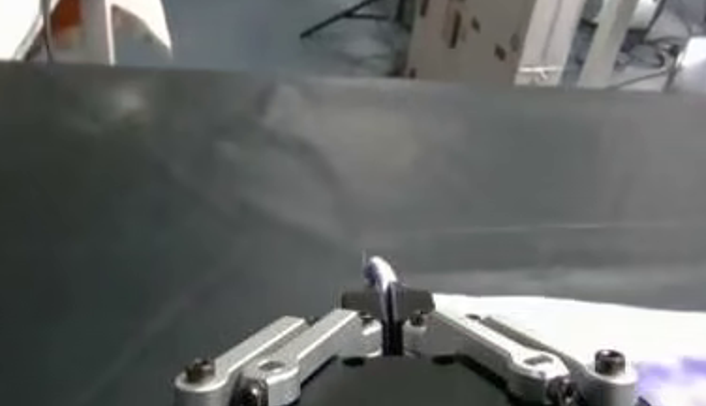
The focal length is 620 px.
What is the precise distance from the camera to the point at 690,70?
198.5 cm

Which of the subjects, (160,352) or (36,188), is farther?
(36,188)

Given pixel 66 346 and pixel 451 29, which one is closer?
pixel 66 346

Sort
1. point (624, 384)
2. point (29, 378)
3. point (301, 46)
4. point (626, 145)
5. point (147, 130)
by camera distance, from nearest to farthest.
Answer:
point (624, 384)
point (29, 378)
point (147, 130)
point (626, 145)
point (301, 46)

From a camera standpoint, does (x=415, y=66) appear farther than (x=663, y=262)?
Yes

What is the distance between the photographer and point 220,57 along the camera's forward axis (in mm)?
2102

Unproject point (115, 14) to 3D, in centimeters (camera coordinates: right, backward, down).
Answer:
(-37.3, -94.9, -29.6)

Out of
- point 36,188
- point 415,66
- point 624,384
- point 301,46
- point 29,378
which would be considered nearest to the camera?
point 624,384

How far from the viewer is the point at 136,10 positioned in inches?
37.33

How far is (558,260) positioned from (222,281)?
0.178 metres

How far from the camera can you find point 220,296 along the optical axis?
289 mm

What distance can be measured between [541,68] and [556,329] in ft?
3.575

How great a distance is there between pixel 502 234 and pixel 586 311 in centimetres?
6.1

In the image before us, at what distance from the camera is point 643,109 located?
0.478 metres

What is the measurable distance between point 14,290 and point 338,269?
14.6cm

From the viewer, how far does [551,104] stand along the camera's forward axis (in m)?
0.466

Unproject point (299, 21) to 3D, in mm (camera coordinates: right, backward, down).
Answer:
(-213, -2416, -722)

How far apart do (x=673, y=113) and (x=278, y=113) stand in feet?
1.023

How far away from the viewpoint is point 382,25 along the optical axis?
2.488m

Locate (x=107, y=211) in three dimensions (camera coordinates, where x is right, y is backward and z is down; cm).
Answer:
(-12.6, -31.9, 0.4)

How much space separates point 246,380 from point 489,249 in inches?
7.96

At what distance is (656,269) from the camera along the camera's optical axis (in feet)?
1.114

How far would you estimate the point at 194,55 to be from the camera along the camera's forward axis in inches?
82.31
